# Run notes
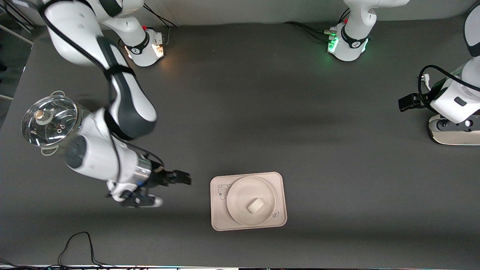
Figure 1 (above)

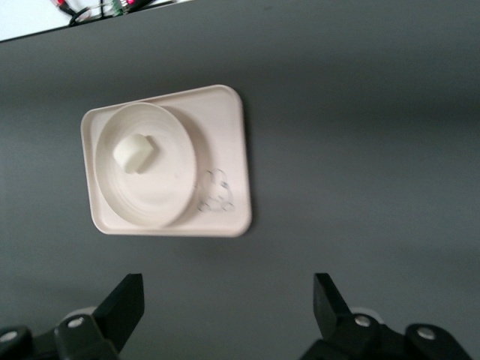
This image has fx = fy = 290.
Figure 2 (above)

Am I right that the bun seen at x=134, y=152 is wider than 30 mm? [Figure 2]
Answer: yep
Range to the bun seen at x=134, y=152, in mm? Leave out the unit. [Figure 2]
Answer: 470
